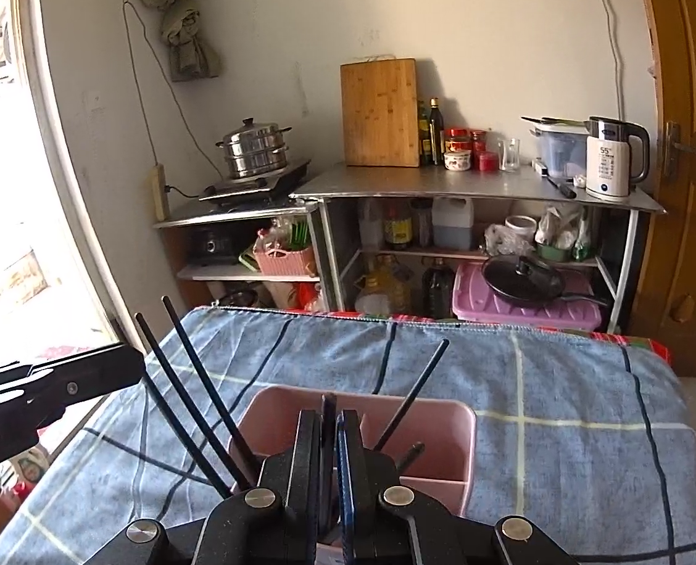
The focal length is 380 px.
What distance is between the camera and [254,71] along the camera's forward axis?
4.894ft

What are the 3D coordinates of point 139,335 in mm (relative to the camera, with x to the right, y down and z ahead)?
(-864, 201, 1396)

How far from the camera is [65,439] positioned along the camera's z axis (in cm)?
102.1

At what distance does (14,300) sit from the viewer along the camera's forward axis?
277.5 centimetres

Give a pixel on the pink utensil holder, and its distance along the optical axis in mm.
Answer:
(451,425), 225 mm

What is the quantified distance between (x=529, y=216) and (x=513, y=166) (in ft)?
0.875

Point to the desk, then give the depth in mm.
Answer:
(574,407), 355 mm

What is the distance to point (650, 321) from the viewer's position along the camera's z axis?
109.9 cm

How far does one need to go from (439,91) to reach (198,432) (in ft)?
4.685

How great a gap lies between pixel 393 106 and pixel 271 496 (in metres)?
1.496

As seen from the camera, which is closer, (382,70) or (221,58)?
(382,70)

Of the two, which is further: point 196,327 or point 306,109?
point 306,109

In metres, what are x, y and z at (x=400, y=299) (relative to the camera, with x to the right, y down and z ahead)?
(0.225, 0.070, 1.617)

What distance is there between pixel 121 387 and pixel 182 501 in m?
0.255

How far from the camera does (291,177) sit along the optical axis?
1444 millimetres

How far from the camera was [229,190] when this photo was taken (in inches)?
51.88

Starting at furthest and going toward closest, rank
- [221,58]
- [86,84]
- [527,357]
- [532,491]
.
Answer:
[221,58]
[86,84]
[527,357]
[532,491]

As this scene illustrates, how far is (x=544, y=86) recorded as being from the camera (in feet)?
3.856

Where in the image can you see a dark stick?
(329, 407)

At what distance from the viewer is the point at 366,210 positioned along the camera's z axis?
4.956 feet
